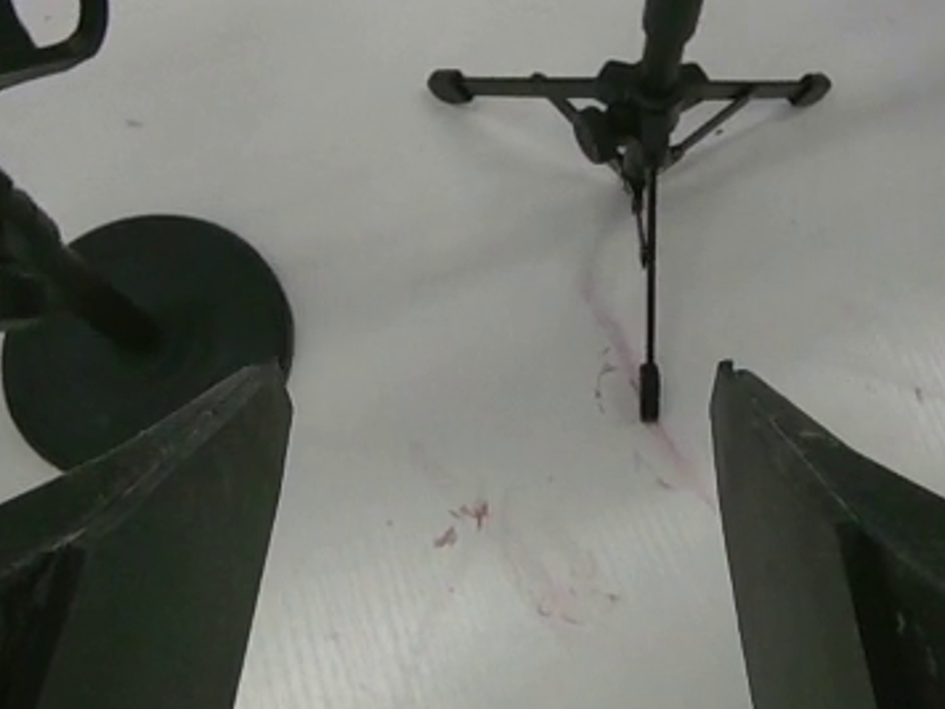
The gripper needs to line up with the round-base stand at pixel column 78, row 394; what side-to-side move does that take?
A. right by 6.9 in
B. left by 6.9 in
B.
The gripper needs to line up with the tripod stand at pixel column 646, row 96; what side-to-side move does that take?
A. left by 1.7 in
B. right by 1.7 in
B.
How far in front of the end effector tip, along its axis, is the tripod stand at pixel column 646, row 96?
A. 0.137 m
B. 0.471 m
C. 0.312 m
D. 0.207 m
D.
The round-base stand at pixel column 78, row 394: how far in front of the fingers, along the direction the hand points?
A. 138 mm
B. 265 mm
A.
